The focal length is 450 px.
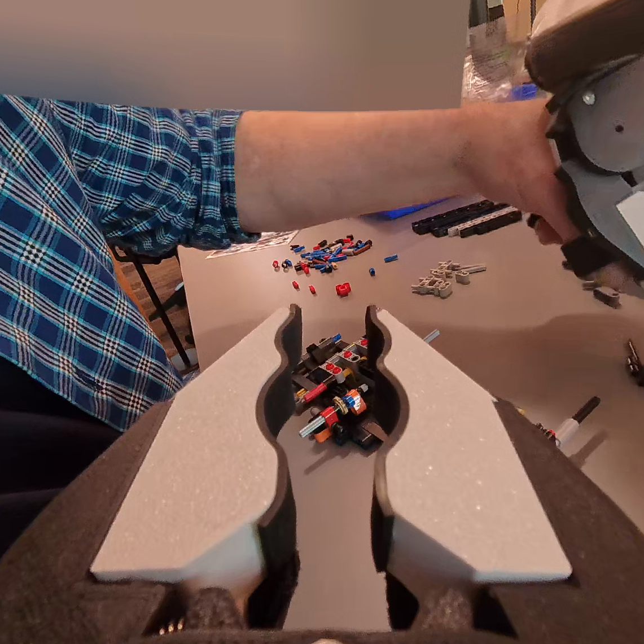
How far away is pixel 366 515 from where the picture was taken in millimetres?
234

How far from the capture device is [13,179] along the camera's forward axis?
25.7 centimetres

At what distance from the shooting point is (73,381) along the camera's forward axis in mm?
246

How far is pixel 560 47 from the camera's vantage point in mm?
222

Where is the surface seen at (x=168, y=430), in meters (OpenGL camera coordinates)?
(-0.029, -0.021, -0.086)

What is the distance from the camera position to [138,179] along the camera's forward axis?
13.10 inches

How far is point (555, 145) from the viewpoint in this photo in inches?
9.48

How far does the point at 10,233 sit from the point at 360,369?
0.212 metres

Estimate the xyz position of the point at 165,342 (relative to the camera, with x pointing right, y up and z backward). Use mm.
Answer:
(-830, -126, -2441)

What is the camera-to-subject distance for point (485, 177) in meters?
0.294

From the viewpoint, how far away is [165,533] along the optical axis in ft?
0.217

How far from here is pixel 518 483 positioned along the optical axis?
0.073 m

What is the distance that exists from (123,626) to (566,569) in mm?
59

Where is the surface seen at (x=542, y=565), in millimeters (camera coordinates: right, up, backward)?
(31, -35, -61)

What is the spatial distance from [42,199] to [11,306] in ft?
0.233
